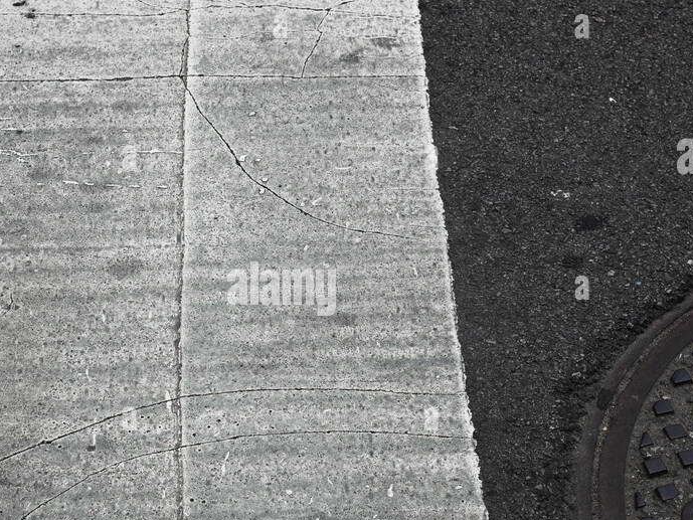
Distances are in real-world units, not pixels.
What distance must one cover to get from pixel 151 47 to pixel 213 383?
222cm

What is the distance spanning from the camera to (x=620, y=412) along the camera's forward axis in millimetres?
4638

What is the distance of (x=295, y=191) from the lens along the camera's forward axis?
5.40 m

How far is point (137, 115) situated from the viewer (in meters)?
5.75

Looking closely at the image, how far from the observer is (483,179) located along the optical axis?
550cm

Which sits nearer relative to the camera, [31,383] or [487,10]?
[31,383]

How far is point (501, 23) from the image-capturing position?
6.25 metres

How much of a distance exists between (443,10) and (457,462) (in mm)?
2869

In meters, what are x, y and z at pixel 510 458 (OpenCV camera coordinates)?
(0.65, 0.79, 4.50)

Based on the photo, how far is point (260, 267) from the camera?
16.7 feet

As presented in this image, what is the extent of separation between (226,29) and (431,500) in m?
3.02

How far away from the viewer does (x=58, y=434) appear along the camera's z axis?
4467mm

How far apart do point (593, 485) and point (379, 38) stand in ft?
9.24

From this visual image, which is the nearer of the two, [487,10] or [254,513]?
[254,513]

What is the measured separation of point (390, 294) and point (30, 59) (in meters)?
2.44

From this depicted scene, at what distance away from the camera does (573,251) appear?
5.21 metres

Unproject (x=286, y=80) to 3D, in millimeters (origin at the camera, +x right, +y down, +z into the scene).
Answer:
(-315, -925, 5934)

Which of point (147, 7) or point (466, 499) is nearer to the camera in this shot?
point (466, 499)

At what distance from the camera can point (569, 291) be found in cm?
505

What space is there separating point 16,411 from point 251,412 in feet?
3.16

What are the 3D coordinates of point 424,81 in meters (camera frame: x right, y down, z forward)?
(0.40, -0.91, 5.95)
